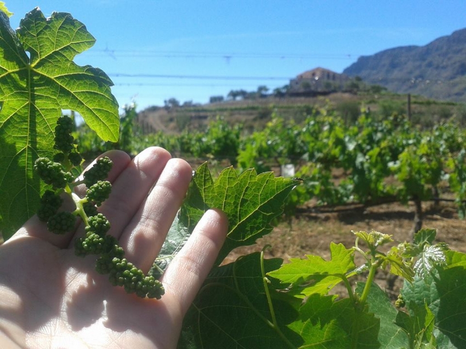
**Question:** Distance of the grape vine leaf located at (x=237, y=204) from the lens? [metres] Number only.
**Answer:** 0.323

**Question:** I need the actual distance from the point at (x=247, y=187) to the grape vine leaf located at (x=237, y=204), not the on-screen one. [metres] Number only.
**Answer:** 0.011

**Question:** Estimate the true distance between the point at (x=41, y=145) and the point at (x=133, y=202). [metres] Number only.
**Answer:** 0.055

**Question:** Estimate how far from the lens the point at (x=176, y=186) is. [metres] Number only.
**Answer:** 0.332

**Question:** please estimate depth for the point at (x=133, y=202)
[metres] Number only.
**Answer:** 0.335

